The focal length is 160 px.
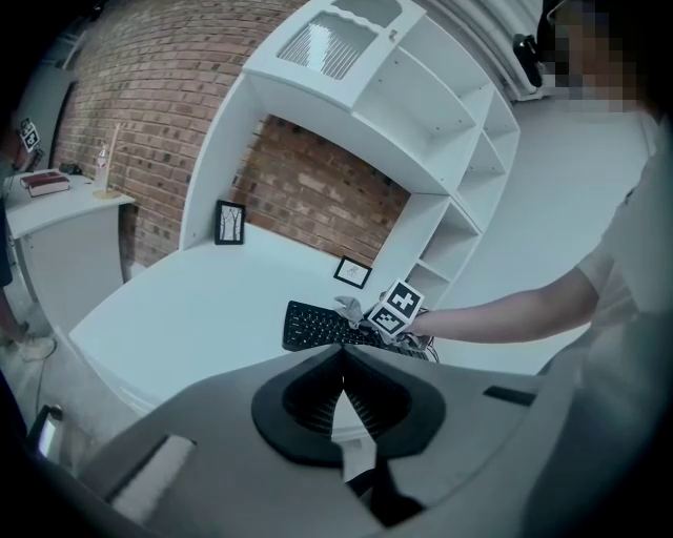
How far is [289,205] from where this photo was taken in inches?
25.65

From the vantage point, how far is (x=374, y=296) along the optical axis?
67.2cm

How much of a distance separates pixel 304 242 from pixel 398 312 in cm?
57.3

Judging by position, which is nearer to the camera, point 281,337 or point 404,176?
point 281,337

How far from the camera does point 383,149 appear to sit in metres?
0.413

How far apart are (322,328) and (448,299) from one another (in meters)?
0.727

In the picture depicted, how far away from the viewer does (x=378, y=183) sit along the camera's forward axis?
68.5 cm

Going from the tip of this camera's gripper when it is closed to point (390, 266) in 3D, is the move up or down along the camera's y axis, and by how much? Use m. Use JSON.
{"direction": "up", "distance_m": 0.057}

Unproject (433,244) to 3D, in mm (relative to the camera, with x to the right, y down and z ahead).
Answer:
(514, -126, 788)

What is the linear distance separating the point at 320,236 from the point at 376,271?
0.311m

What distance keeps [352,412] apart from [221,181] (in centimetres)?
70.9

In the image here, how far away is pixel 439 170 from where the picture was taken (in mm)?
501

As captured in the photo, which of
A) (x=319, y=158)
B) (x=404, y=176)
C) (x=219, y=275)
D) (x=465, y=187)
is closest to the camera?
(x=219, y=275)

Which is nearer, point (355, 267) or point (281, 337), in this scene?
point (281, 337)

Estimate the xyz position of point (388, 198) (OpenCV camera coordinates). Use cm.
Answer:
(24.1, -34.0, 72.4)

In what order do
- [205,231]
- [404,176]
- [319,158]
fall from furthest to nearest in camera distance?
[319,158] → [404,176] → [205,231]

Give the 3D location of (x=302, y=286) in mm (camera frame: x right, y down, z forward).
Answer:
(-124, 64, 523)

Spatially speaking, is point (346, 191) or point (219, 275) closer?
point (219, 275)

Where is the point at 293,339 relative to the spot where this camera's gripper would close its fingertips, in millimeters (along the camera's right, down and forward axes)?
(-97, 89, 180)

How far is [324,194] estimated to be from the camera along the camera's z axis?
0.663 metres

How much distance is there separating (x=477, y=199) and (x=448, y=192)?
0.344 metres

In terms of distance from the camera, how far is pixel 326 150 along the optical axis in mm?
583

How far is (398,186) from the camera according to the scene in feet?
2.321

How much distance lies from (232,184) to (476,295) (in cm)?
122.7

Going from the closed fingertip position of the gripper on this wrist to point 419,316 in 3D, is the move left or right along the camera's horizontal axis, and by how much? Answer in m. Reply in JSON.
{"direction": "right", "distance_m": 0.154}

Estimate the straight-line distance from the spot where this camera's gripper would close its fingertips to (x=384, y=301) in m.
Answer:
0.182

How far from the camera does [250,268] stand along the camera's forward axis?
18.26 inches
